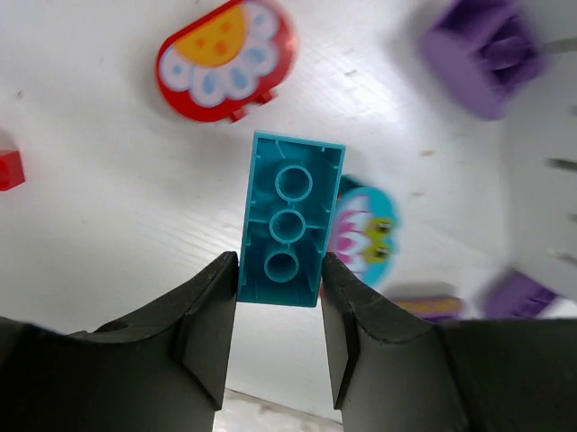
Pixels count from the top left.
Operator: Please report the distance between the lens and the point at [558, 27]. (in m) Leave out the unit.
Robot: 0.170
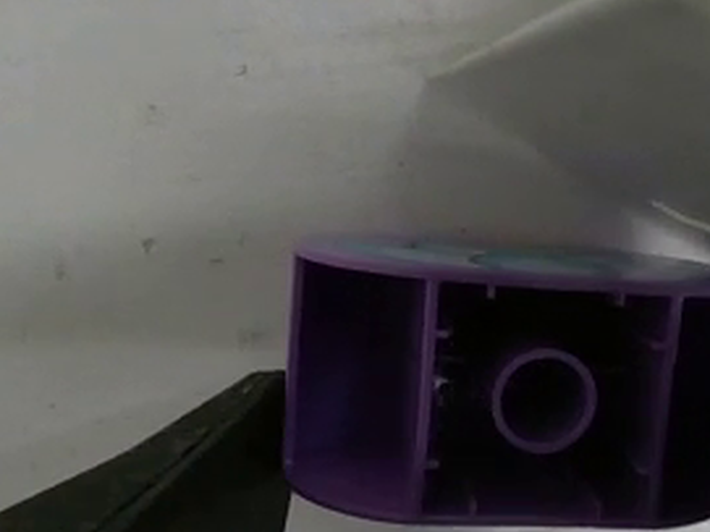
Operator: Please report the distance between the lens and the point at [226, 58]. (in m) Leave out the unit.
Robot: 0.160
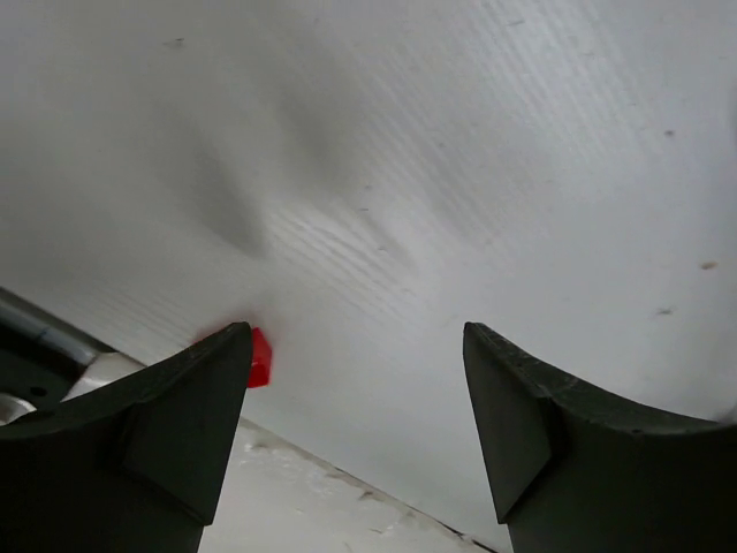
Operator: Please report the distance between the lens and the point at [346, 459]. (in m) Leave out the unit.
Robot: 0.247
